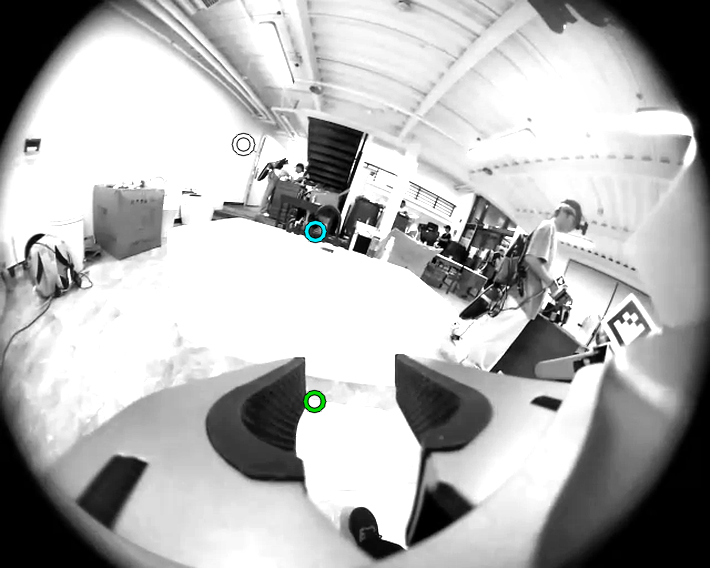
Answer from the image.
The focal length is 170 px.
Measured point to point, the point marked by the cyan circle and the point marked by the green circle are 280 cm apart.
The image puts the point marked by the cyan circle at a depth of 301 cm.
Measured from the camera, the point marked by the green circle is 69 cm away.
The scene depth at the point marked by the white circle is 272 cm.
